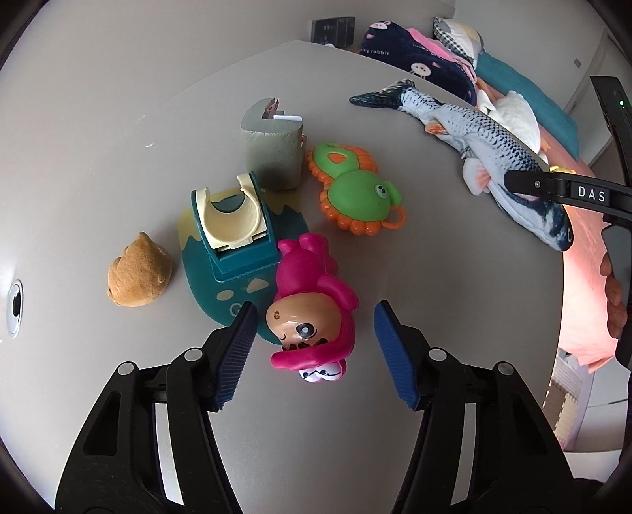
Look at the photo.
Q: Suppose I rotate this shot 90° counterclockwise to make it portrait. Will the plush fish sit higher or lower in the frame than the green-and-orange toy near (356, 199)?
A: higher
Q: If the arms must not cross, with one working from the image's left and the other from its right, which object goes to the right arm, the green-and-orange toy near (356, 199) or the plush fish?
A: the plush fish
Q: If a radar at the camera scanned the scene, which of the pink doll toy near (310, 316) or the plush fish would give the shorter echo delay?
A: the pink doll toy
